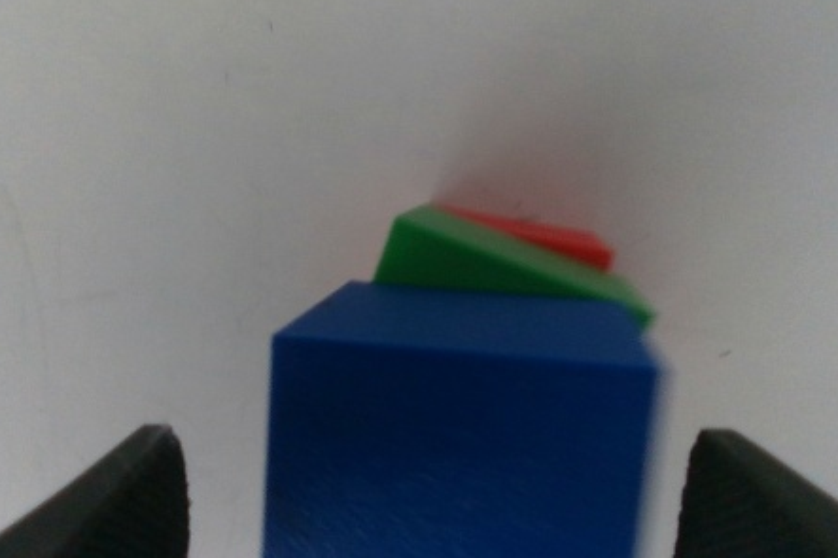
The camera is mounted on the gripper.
Question: How far should I advance the hand so its fingertips are level with the blue cube near (x=460, y=453)? Tell me briefly.
Answer: Close to 1.6 cm.

Question: what sideways move puts the gripper in line with the blue cube near (x=460, y=453)? Tell me briefly.
Answer: My estimate is 0.6 cm right.

